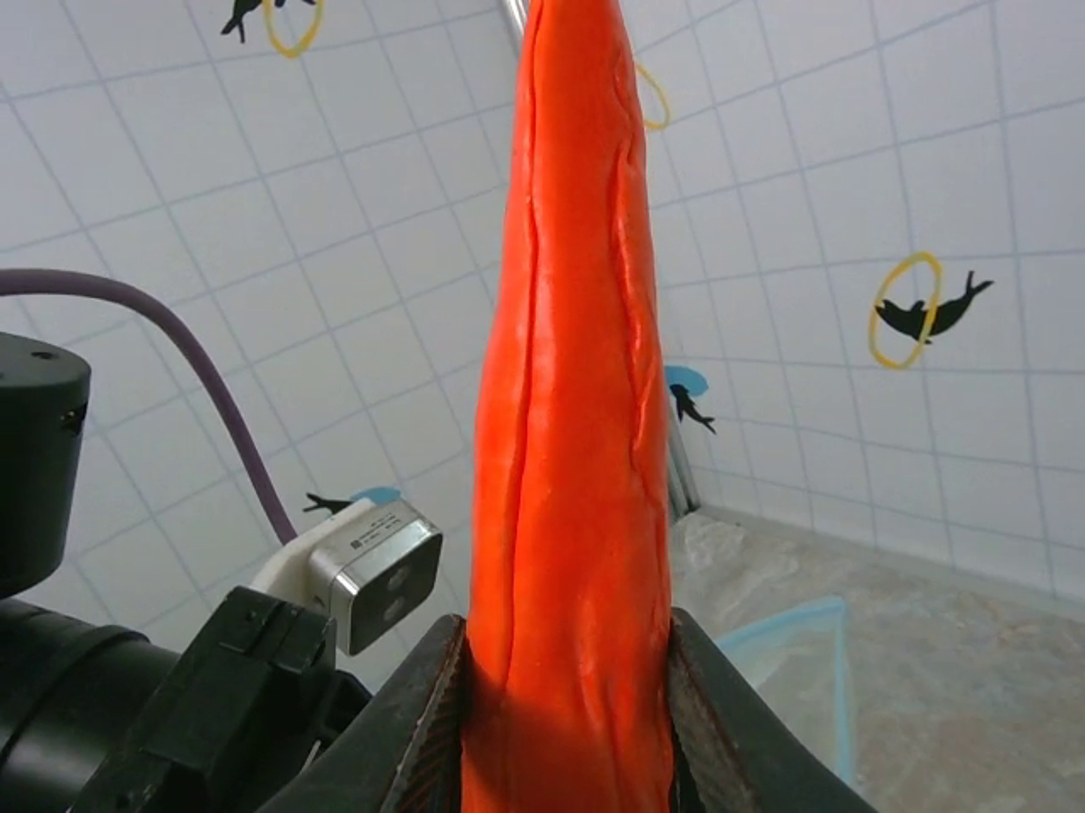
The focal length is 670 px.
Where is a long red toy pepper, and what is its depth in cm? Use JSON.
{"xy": [567, 729], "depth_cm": 7.1}
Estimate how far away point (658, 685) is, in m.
0.07
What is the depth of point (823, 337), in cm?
62.1
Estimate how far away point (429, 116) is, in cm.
66.6
